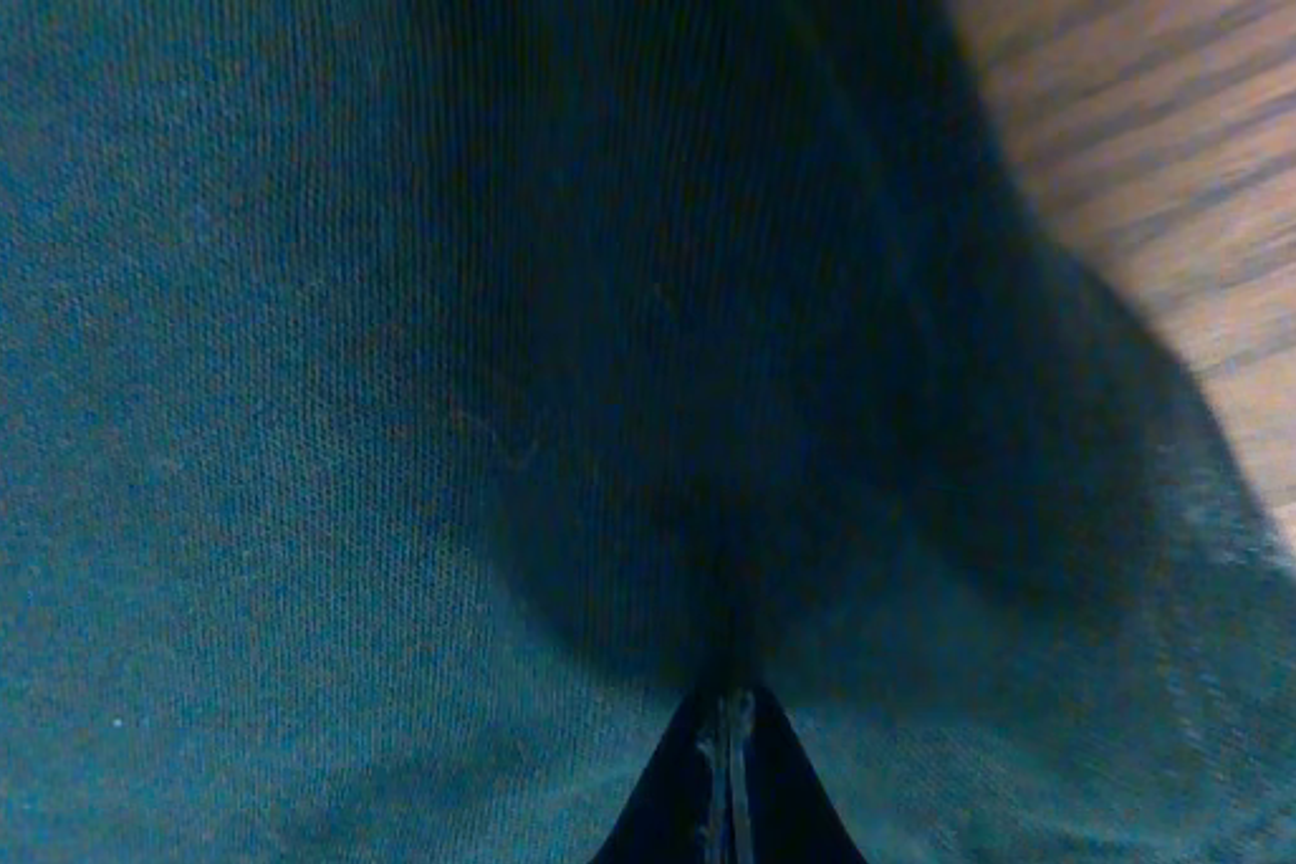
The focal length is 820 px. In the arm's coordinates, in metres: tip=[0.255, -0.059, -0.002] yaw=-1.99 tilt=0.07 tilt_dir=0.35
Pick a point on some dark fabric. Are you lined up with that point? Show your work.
Dark fabric: pixel (458, 301)
Where the gripper would land: (730, 699)
Gap right in the image ≈ -0.029 m
Gap up in the image ≈ 0.050 m
Image right, in the arm's axes = (cos(yaw), sin(yaw)) = (cos(-1.99), sin(-1.99)) = (-0.407, -0.913)
Image up, in the arm's axes = (-sin(yaw), cos(yaw)) = (0.913, -0.407)
Move = gap right · image right + gap up · image up = -0.029 · (-0.407, -0.913) + 0.050 · (0.913, -0.407) = (0.057, 0.006) m
Target = tip + move = (0.255, -0.059) + (0.057, 0.006) = (0.312, -0.053) m
Length of the move = √(0.057² + 0.006²) = 0.057 m
Lined up (within 0.02 m)? 0.057 ≥ 0.02, so no
